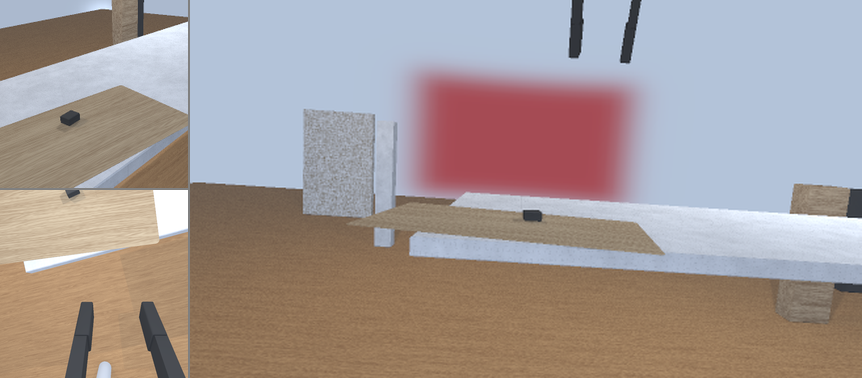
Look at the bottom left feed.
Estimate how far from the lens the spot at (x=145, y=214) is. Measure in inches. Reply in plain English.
Measured from the camera, the spot at (x=145, y=214) is 14.1 inches away.

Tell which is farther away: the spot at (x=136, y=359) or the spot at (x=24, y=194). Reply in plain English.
Between the spot at (x=136, y=359) and the spot at (x=24, y=194), the greater distance from the camera belongs to the spot at (x=136, y=359).

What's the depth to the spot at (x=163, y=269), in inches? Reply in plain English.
The spot at (x=163, y=269) lies at roughly 37.8 inches from the camera.

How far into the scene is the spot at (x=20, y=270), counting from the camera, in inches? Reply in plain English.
Seen from the camera, the spot at (x=20, y=270) lies at a depth of 44.6 inches.

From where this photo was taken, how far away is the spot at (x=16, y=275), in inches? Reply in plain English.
Looking through the camera, the spot at (x=16, y=275) is about 44.8 inches away.

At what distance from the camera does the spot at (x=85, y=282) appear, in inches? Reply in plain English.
The spot at (x=85, y=282) sits 41.3 inches from the camera.

